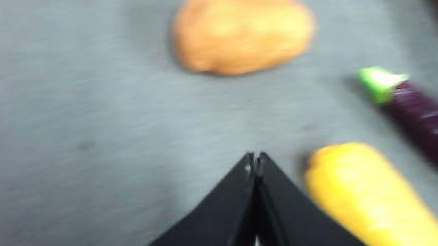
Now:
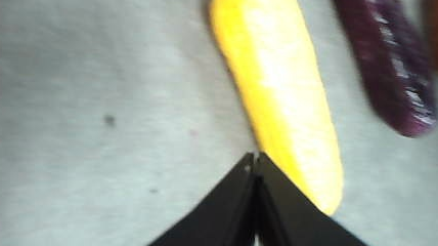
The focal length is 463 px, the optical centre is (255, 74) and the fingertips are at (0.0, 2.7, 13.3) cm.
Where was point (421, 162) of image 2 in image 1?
out of view
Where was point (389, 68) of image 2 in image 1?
out of view
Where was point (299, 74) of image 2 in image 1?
[403, 211]
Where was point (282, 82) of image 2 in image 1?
[390, 223]
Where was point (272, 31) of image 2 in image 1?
[362, 181]
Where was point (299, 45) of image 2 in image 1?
[391, 186]
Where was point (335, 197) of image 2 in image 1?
out of view
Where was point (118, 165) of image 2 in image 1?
out of view
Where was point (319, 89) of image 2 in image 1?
[428, 220]
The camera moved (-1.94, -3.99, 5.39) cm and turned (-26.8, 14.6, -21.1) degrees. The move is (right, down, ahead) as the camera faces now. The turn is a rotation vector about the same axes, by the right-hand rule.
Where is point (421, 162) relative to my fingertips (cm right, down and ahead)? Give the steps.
Match in image 1: out of view, so can't triangulate
Depth by eye ≈ 36.4 cm
Right of the camera ≈ 12.9 cm
Down from the camera ≈ 6.9 cm
Offset = (right, down, depth) − fingertips = (12.9, 6.9, 36.4) − (0.0, 2.7, 13.3) = (12.9, 4.2, 23.1) cm
Between the fingers? no
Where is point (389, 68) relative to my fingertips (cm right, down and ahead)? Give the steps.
Match in image 1: out of view, so can't triangulate
Depth by eye ≈ 30.0 cm
Right of the camera = (x − centre x) × depth ÷ focal length = (389 − 255) × 30.0 ÷ 463 = 8.7 cm
Down from the camera = (y − centre y) × depth ÷ focal length = (68 − 74) × 30.0 ÷ 463 = -0.4 cm
Offset = (right, down, depth) − fingertips = (8.7, -0.4, 30.0) − (0.0, 2.7, 13.3) = (8.7, -3.1, 16.7) cm
Between the fingers? no
